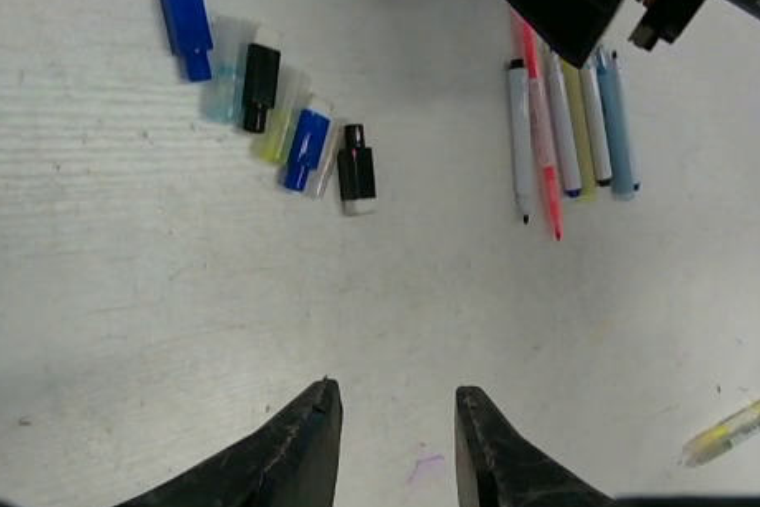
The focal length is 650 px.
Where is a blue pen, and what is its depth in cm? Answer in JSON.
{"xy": [623, 184], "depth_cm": 41.1}
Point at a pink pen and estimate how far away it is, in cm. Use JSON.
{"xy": [539, 101], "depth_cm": 35.7}
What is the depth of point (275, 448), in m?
0.103
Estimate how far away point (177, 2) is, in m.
0.235
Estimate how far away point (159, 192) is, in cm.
25.1
